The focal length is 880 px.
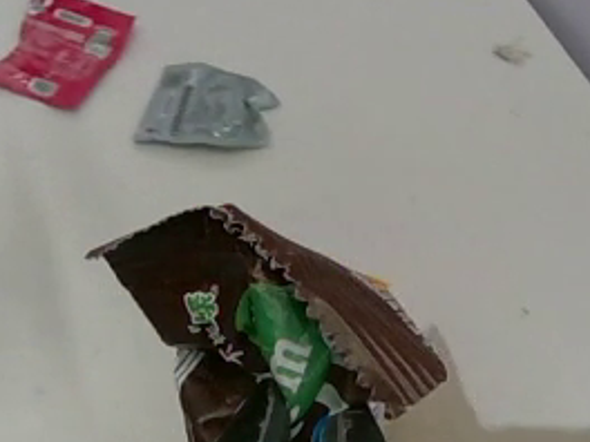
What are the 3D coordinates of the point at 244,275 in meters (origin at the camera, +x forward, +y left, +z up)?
(0.147, 0.008, -0.009)

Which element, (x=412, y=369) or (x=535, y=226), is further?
(x=535, y=226)

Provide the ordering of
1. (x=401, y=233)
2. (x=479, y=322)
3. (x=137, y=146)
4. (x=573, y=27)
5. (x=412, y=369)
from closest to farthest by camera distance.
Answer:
1. (x=412, y=369)
2. (x=479, y=322)
3. (x=401, y=233)
4. (x=137, y=146)
5. (x=573, y=27)

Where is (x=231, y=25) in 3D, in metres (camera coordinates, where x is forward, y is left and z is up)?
(0.779, 0.054, 0.167)

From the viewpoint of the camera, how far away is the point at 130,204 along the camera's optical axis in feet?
2.151

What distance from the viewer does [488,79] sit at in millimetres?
752

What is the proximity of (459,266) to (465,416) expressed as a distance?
12.0cm

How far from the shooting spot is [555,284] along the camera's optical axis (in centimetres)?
62.5

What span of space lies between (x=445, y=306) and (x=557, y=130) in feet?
0.675

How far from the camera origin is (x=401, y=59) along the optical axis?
0.762m

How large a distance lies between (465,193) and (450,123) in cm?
7.3

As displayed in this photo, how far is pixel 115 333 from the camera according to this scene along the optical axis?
0.588 meters

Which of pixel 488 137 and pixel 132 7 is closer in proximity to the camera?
pixel 488 137

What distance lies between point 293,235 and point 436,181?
123 millimetres

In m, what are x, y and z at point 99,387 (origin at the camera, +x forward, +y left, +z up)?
(0.563, 0.125, -0.107)

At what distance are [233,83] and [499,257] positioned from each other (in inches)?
9.91

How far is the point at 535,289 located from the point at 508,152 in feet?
0.431

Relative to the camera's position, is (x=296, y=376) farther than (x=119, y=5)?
No

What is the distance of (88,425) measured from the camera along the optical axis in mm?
546

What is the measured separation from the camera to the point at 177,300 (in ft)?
0.512

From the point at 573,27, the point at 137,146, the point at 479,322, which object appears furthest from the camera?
the point at 573,27

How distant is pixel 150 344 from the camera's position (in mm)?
582

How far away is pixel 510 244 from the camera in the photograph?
25.39 inches
